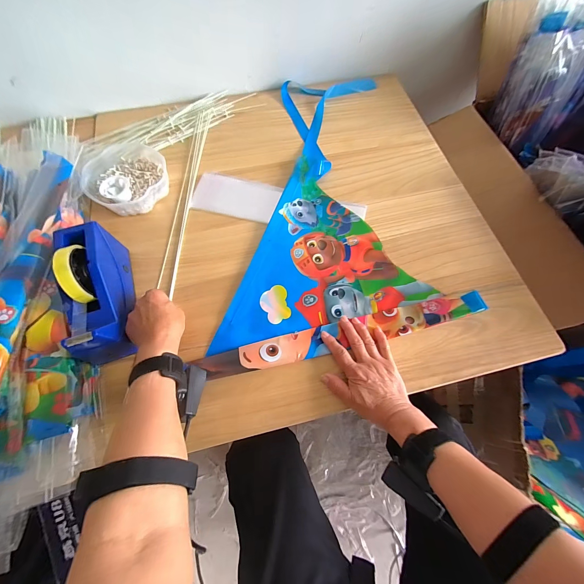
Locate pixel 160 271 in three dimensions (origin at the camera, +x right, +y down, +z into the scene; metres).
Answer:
(-0.243, -0.038, 0.500)

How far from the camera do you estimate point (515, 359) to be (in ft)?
1.452

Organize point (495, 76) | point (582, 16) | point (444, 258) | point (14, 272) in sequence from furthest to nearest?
point (495, 76)
point (582, 16)
point (444, 258)
point (14, 272)

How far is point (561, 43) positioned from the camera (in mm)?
524

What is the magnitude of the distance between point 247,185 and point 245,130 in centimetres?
17.6

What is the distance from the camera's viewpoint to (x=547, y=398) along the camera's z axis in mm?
602

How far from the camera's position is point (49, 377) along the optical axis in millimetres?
365

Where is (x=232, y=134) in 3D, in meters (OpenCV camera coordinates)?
(-0.140, -0.373, 0.637)

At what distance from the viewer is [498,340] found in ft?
1.506

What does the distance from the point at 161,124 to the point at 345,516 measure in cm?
112.8

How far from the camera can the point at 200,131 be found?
0.626m

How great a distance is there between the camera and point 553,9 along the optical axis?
56.5cm

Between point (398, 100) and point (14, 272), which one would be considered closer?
point (14, 272)

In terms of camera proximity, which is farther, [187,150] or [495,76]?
[495,76]

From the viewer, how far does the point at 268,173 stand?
1.919 feet

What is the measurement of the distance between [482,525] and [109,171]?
0.793 m

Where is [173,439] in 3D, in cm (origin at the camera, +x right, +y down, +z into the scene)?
(-12.0, 15.0, 27.3)

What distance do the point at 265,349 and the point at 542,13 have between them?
89.4 cm

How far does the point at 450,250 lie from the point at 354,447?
0.652m

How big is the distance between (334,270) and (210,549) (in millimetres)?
839

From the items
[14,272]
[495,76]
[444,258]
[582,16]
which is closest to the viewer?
[14,272]

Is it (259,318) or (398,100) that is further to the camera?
(398,100)

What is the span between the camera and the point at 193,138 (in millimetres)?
620
